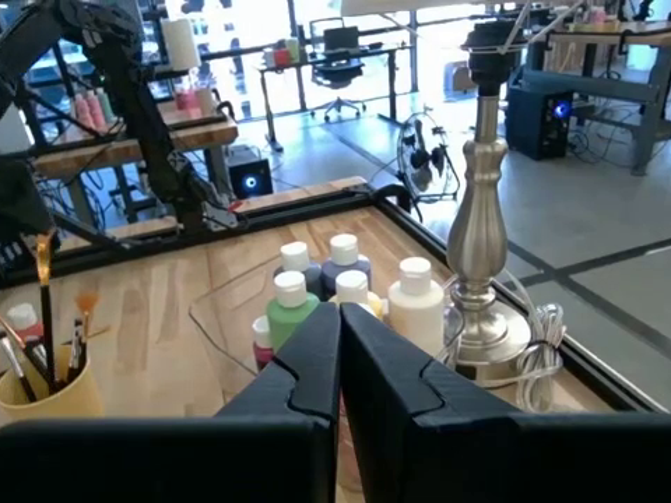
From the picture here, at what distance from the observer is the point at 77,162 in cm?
157.1

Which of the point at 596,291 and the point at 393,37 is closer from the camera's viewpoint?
the point at 596,291

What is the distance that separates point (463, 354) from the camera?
485mm

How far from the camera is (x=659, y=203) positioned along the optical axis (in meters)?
2.68

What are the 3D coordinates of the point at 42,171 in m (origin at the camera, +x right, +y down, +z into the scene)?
(-1.049, -0.288, 1.551)

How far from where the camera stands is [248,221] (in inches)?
34.71

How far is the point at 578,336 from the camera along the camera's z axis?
69.52 inches

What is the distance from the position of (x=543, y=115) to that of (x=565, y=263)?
1.45m

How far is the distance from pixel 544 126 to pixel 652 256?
4.549 ft

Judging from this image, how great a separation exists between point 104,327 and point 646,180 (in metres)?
3.28

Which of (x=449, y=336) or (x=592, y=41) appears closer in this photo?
(x=449, y=336)

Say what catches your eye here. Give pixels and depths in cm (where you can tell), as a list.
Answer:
- brush [42, 280]
- cup [48, 380]: 42.1 cm

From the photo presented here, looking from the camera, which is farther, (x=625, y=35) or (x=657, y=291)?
(x=625, y=35)

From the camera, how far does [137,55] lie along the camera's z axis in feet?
2.14

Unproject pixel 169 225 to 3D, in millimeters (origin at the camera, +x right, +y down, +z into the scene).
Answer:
(-338, -53, 905)

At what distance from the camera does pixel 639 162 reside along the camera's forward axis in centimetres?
301.3

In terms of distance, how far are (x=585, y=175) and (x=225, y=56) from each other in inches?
108.02

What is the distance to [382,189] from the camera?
942 millimetres
